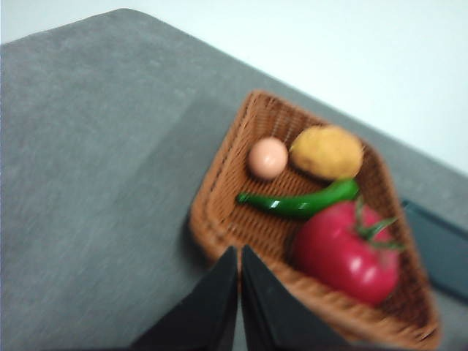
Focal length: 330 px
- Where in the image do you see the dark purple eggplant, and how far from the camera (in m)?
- No dark purple eggplant in view, so I can't say.
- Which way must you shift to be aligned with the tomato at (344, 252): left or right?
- right
